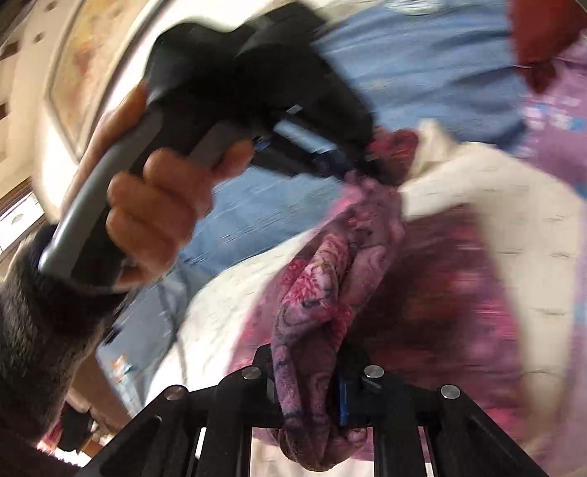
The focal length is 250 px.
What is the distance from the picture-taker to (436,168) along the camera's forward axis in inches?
15.52

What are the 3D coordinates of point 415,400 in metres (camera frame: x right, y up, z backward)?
(0.039, -0.052, -0.062)

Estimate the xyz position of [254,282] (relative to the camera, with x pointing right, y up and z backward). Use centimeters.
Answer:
(-8.3, -9.1, -52.3)

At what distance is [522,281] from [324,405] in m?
0.199

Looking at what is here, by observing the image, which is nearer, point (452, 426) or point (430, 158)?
point (452, 426)

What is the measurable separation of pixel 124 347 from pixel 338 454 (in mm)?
801

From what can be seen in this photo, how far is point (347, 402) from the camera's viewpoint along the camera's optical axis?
2.57 inches

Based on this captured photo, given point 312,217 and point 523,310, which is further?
point 312,217

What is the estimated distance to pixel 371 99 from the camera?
0.446 m

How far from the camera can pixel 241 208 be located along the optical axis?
701mm

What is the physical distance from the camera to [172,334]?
637 mm

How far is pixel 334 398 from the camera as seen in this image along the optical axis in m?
0.077

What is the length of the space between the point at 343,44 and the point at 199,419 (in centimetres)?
62.8

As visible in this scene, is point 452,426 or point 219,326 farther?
point 219,326

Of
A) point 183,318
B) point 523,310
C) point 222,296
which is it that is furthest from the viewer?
point 183,318

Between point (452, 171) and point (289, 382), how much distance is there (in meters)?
0.411

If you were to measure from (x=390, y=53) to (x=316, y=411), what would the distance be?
58.7 cm

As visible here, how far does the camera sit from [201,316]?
577 mm

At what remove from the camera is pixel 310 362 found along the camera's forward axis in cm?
8.5

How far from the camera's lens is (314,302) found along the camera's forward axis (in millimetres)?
91

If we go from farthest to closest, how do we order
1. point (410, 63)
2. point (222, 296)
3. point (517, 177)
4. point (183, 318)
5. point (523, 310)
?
point (183, 318) → point (222, 296) → point (410, 63) → point (517, 177) → point (523, 310)

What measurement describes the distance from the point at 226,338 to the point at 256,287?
130 mm

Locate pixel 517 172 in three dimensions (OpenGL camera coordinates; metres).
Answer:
(0.282, 0.091, -0.221)
